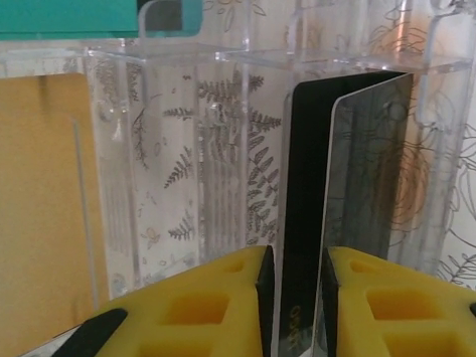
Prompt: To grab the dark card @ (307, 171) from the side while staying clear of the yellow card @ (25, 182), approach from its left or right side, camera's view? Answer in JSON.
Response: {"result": "right"}

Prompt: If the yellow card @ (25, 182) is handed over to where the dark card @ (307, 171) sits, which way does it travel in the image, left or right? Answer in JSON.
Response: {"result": "right"}

